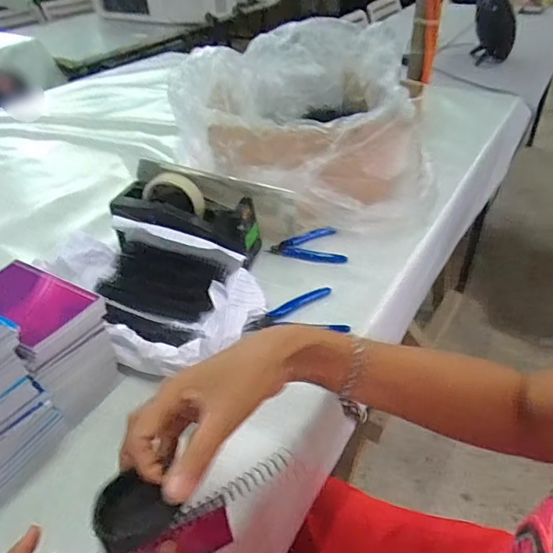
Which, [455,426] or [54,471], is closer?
[455,426]

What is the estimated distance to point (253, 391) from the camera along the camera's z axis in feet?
1.085

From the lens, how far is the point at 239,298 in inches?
23.19

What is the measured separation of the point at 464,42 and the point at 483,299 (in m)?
0.866

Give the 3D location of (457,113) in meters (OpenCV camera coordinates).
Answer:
(0.450, -0.405, 1.163)

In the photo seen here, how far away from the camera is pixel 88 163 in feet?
3.325

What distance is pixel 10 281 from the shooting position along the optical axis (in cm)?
49.3

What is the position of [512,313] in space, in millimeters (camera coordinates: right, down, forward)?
(821, 129, 1647)

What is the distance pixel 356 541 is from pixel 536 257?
1.472 meters

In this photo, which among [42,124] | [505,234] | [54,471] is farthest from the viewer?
[505,234]

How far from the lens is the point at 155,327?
57.3 cm

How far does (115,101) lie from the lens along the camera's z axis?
4.247ft

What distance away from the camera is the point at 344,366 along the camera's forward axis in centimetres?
36.0

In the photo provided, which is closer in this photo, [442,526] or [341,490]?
[442,526]

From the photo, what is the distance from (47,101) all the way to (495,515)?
5.224 ft

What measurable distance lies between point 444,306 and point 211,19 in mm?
1913

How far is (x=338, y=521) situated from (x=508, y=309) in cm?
130.2

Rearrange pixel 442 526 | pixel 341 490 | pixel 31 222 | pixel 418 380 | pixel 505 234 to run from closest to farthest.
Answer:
1. pixel 418 380
2. pixel 442 526
3. pixel 341 490
4. pixel 31 222
5. pixel 505 234

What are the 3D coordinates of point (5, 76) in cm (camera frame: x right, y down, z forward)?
(-96.1, -71.1, 166.3)

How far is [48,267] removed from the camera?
1.981 feet

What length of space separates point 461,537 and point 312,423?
0.211m

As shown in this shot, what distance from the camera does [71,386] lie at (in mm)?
479

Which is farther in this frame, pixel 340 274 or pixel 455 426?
pixel 340 274
